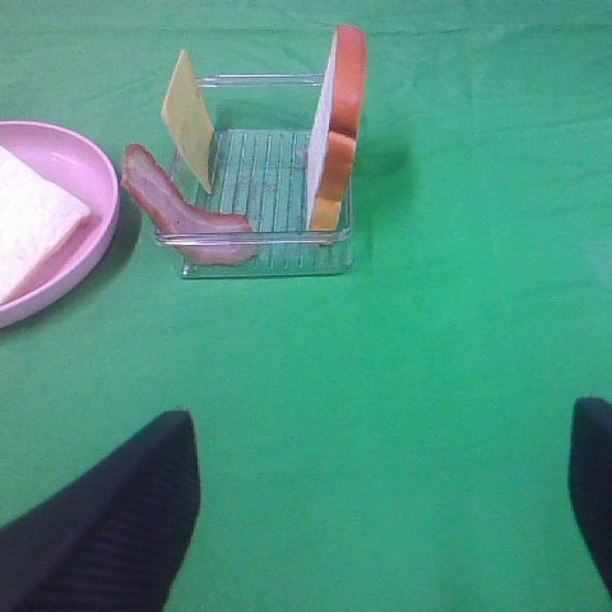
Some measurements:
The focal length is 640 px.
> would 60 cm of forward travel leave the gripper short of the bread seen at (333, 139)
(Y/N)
N
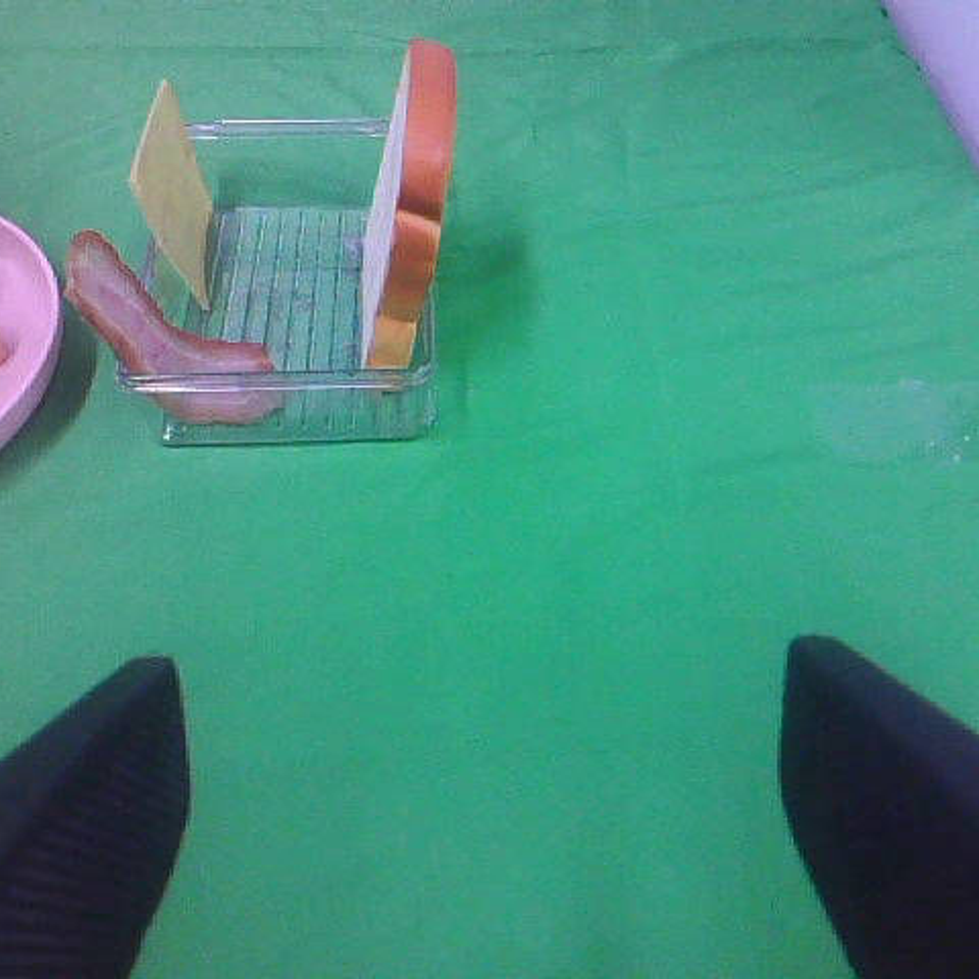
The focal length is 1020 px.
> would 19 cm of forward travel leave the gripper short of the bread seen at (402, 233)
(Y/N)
Y
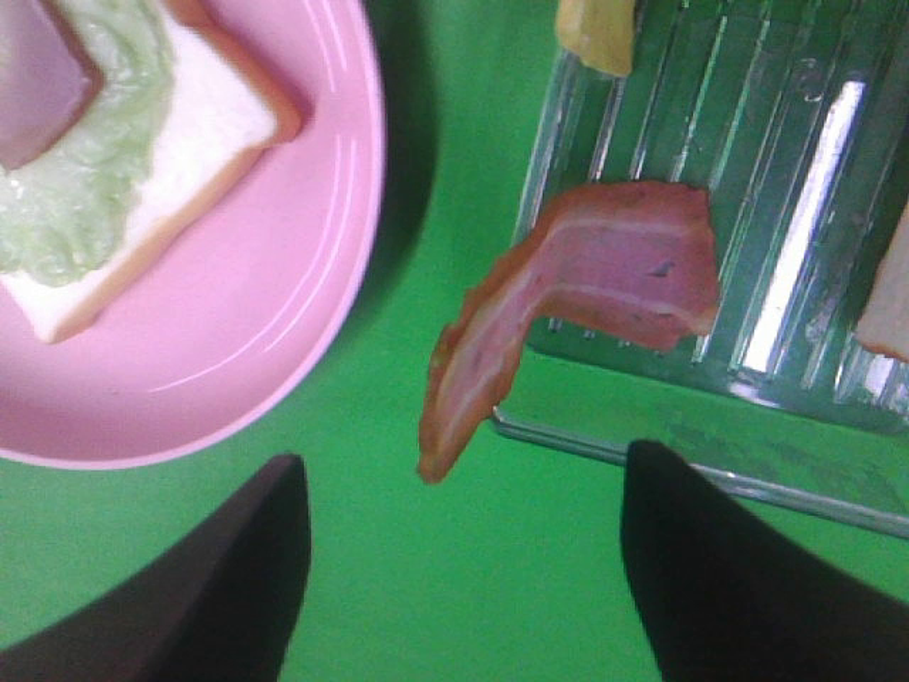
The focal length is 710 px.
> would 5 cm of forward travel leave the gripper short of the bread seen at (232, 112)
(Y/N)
Y
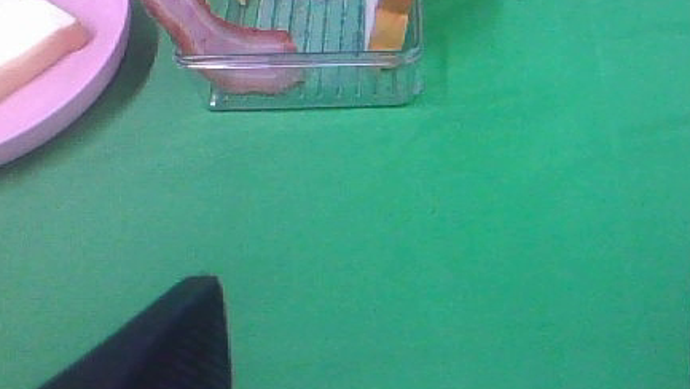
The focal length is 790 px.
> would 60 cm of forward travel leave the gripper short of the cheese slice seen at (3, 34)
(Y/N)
N
